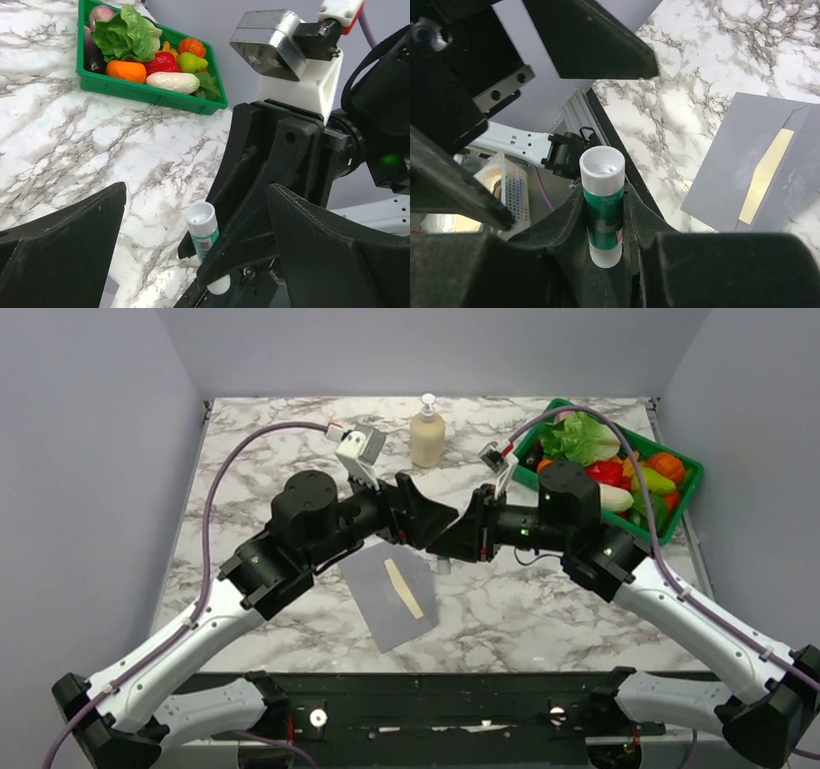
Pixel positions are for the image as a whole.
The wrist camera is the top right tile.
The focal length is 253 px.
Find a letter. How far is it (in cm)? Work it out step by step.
Pixel: (765, 176)
Edge pixels: (741, 221), (785, 129)
Size in the image = sqrt((785 - 741)^2 + (221 - 129)^2) = 102 px
Physical size: about 14.6 cm
Depth = focal length * physical size / size in the image = 253 * 14.6 / 102 = 36.2 cm
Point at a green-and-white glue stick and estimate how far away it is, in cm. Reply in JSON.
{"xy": [602, 205], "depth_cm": 11.6}
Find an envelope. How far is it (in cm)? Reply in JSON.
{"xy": [737, 160], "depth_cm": 39.1}
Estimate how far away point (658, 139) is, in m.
0.51
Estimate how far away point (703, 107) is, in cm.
45.9
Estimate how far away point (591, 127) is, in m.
0.67
